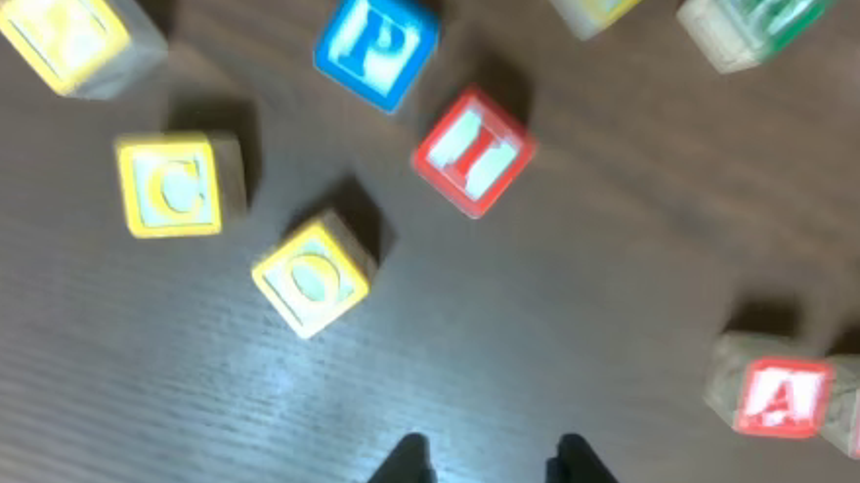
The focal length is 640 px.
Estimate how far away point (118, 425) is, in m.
0.25
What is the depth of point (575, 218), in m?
0.24
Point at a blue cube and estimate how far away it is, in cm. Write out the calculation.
Location: (378, 42)
Endpoints: (335, 16), (421, 69)
Span in the image = √((421 − 335)² + (69 − 16)²) = 101 px
Real span ≈ 3.1 cm
Depth = focal length × real span / span in the image = 640 × 3.1 / 101 = 19.6 cm
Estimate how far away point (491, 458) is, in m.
0.26
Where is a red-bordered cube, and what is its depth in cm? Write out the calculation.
Location: (473, 155)
Endpoints: (442, 191), (508, 113)
Span in the image = √((508 − 442)² + (191 − 113)²) = 102 px
Real span ≈ 3.3 cm
Depth = focal length × real span / span in the image = 640 × 3.3 / 102 = 20.7 cm
